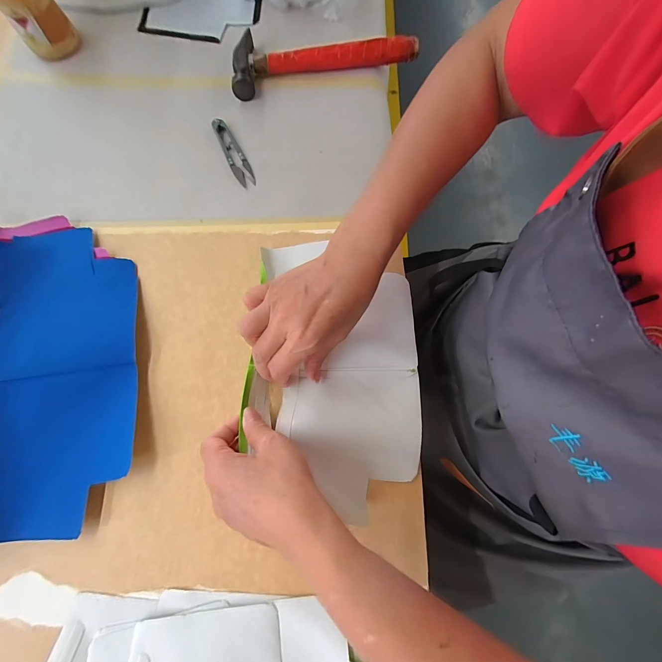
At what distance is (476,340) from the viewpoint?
30.9 centimetres

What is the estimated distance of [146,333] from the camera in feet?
1.103

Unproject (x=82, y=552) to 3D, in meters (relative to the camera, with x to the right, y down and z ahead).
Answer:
(-0.225, 0.201, 0.282)

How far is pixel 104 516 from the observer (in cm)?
28.9

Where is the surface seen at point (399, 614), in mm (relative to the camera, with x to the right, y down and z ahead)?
(38, 157, 172)

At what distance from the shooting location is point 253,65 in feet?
1.317

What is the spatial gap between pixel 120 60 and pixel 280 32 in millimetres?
228

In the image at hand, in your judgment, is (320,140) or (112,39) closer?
(320,140)

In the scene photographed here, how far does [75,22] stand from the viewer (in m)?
0.450

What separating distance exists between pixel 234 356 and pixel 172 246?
6.07 inches

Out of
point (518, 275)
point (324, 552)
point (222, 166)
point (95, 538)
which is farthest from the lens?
point (222, 166)

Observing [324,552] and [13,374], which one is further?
[13,374]

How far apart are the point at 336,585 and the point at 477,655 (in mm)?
82

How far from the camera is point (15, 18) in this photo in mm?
382

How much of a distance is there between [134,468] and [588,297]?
38.4cm

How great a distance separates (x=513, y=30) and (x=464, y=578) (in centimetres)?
56.1

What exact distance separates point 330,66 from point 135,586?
0.621 m

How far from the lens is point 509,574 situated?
359 millimetres

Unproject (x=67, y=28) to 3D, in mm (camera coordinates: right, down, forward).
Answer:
(-351, -404, 415)

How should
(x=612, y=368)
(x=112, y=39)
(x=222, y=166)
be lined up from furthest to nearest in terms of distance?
(x=112, y=39) → (x=222, y=166) → (x=612, y=368)

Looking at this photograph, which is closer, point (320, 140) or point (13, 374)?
point (13, 374)

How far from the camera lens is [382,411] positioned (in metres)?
0.301

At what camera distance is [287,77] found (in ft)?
1.366
